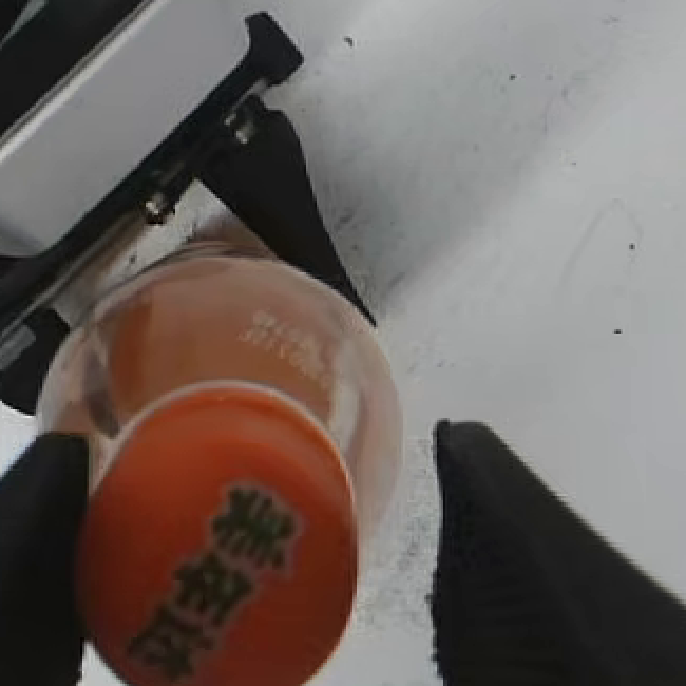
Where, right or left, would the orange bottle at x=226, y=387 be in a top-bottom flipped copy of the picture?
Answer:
left
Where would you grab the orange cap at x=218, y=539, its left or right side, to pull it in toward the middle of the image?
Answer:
right
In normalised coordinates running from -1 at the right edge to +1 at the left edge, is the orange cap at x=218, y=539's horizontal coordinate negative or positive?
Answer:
positive
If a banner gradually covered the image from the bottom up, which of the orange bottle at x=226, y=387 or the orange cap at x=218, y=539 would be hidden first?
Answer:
the orange cap
